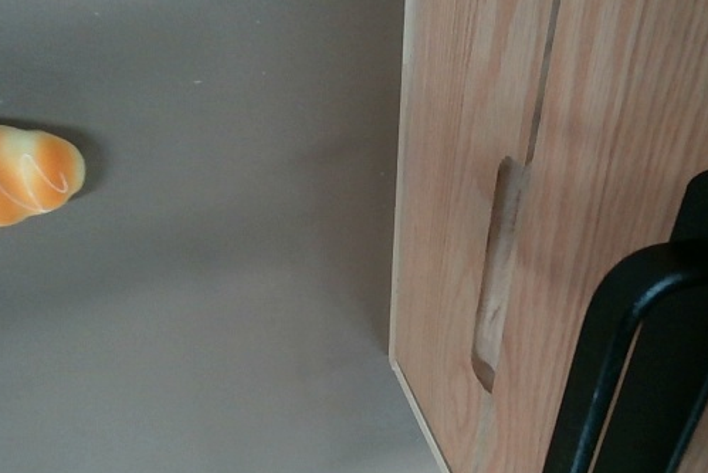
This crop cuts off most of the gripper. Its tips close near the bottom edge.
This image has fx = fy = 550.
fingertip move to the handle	right: 3 inches, up: 1 inch, forward: 1 inch
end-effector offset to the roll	left: 8 inches, up: 4 inches, forward: 5 inches
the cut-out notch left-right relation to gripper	right
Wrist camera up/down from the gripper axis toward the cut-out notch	up
